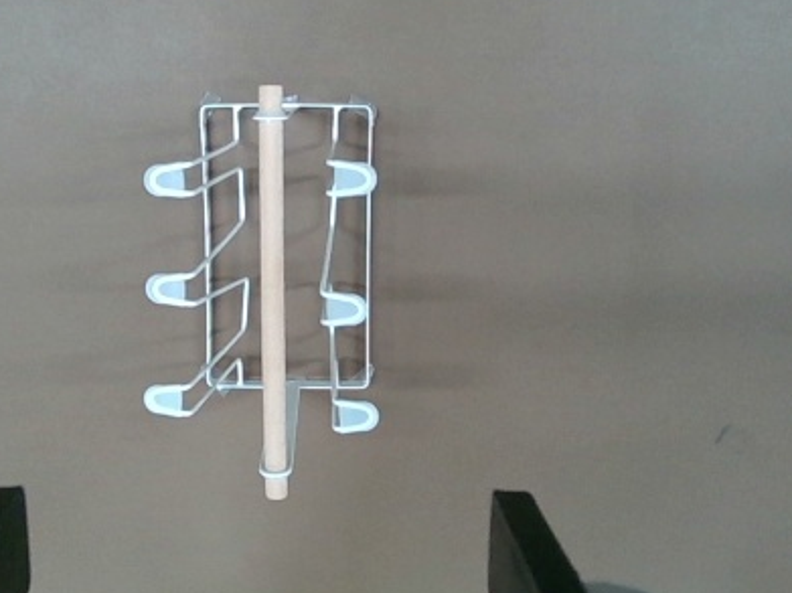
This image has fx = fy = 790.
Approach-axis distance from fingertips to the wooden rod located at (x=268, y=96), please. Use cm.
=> 28.0 cm.
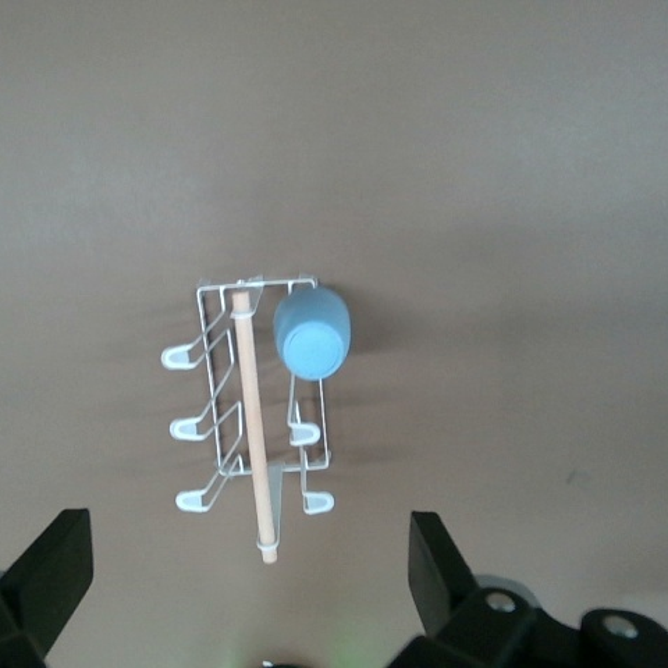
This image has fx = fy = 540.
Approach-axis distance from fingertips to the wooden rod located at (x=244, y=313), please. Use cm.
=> 28.1 cm.
